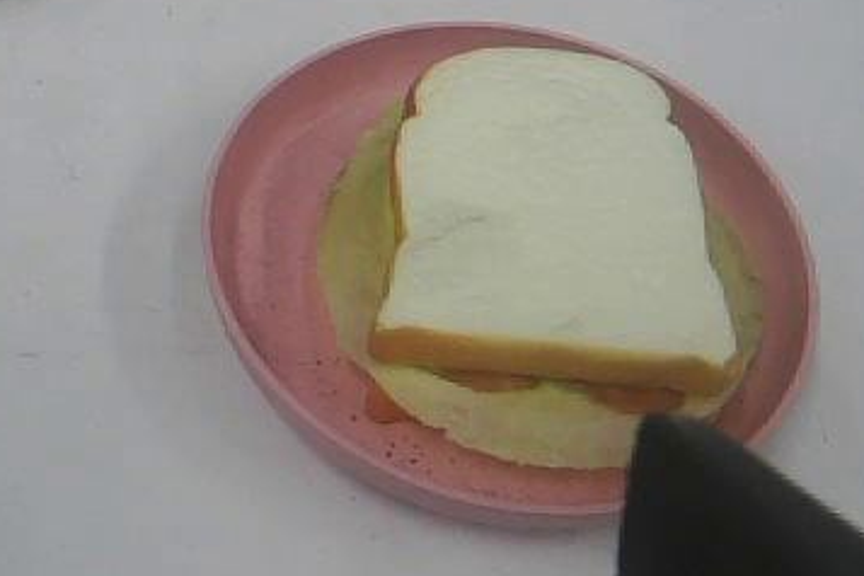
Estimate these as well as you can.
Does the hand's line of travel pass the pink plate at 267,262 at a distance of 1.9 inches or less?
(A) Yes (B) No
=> (B)
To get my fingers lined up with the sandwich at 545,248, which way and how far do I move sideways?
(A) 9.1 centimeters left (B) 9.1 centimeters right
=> (B)
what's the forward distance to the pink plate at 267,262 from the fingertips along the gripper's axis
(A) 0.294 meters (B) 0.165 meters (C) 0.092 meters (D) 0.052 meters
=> (A)
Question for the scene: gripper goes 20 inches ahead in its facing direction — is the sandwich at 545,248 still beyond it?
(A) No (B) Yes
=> (A)
